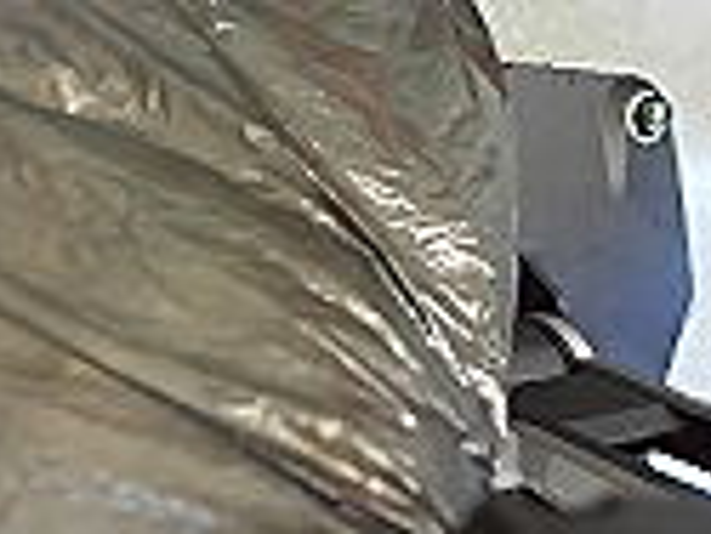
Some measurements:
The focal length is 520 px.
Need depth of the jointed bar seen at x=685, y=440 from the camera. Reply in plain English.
Approximately 26.9 cm.
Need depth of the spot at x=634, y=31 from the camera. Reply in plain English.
Approximately 96.1 cm.
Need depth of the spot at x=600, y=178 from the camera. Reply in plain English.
Approximately 56.0 cm.
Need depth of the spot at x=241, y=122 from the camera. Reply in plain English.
Approximately 15.6 cm.
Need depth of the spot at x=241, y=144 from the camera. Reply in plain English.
Approximately 15.2 cm.
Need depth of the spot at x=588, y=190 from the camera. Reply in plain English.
Approximately 55.4 cm.
